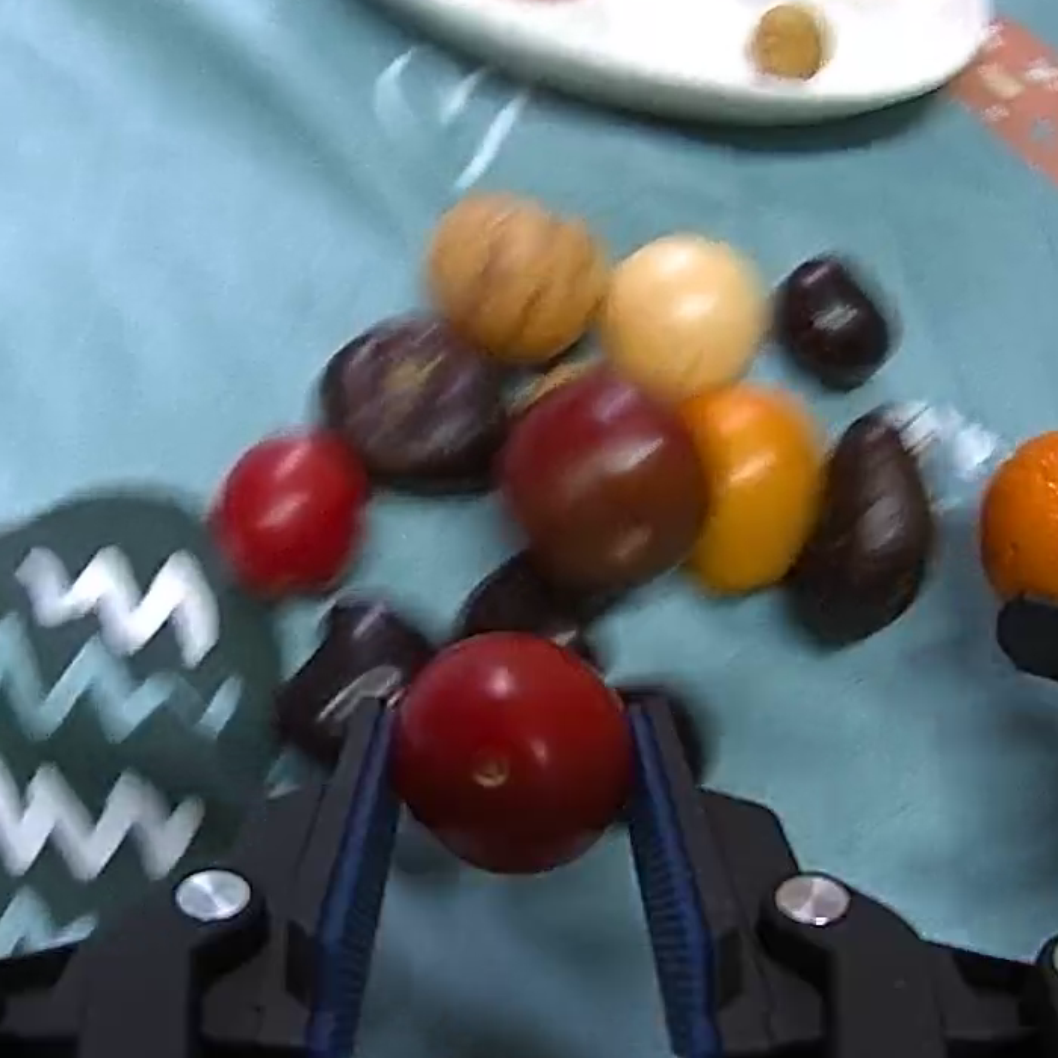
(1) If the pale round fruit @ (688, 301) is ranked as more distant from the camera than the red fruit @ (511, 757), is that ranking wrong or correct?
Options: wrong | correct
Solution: correct
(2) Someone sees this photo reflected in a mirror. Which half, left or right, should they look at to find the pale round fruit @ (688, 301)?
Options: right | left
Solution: left
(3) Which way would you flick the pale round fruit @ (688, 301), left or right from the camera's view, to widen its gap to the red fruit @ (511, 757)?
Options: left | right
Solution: right
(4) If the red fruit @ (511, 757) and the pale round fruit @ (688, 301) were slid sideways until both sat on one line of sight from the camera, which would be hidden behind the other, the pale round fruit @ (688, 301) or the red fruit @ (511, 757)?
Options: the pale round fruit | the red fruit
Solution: the pale round fruit
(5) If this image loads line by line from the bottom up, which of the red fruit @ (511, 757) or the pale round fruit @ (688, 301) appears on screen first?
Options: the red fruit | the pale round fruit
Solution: the red fruit
